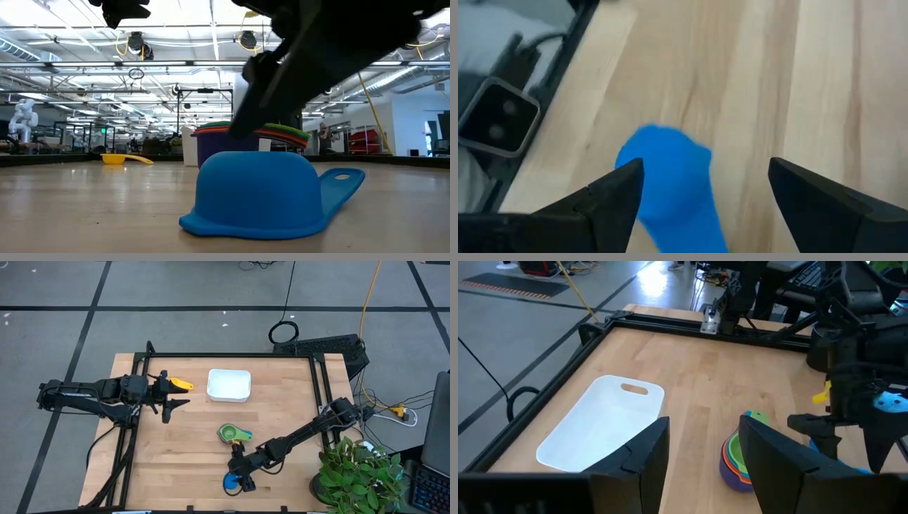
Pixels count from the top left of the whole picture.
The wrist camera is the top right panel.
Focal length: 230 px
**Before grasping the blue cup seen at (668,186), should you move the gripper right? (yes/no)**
no

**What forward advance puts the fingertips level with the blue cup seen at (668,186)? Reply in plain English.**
Counting only the direction the gripper points, the blue cup seen at (668,186) is ahead of the jaw tips by 16 mm.

